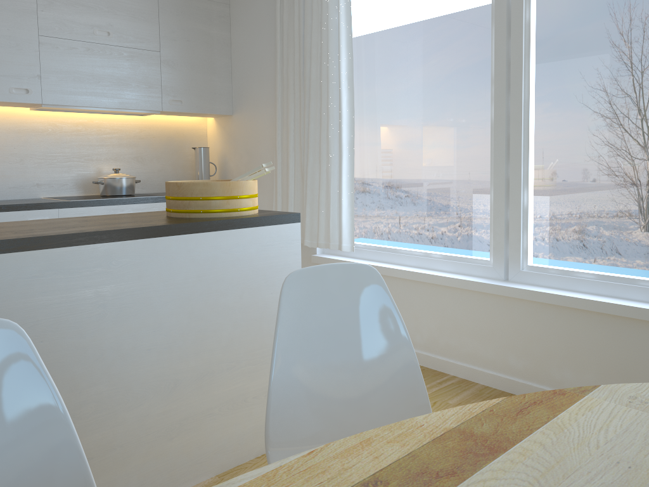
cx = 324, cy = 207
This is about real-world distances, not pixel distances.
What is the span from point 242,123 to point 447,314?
7.24 feet

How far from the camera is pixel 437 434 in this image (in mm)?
862

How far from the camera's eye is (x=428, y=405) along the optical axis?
138 centimetres

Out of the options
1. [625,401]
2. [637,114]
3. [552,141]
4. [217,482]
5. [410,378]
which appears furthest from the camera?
[552,141]

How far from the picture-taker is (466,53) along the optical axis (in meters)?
2.97

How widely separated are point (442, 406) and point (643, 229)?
120 centimetres

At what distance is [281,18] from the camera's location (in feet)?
12.6

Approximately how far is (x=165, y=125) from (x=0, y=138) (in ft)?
3.89

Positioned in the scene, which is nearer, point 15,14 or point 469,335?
point 469,335

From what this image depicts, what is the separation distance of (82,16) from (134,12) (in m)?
0.37

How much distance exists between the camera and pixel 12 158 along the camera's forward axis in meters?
3.72

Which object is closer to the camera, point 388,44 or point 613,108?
point 613,108

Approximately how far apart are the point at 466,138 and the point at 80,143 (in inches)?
107

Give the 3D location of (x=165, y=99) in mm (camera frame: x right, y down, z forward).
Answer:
(-1144, -781, 4026)

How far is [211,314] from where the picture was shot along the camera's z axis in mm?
2040

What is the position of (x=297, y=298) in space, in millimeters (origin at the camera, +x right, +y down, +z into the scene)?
(-64, 214, 1331)

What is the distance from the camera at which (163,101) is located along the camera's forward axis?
4020mm

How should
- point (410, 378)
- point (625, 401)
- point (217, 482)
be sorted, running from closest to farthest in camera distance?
point (625, 401), point (410, 378), point (217, 482)

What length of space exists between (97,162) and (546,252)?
3.12 metres

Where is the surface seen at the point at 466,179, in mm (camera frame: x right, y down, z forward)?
(764, -155, 3014)

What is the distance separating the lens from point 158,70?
398cm

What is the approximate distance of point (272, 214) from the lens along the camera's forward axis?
2244 millimetres

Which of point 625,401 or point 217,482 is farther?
point 217,482
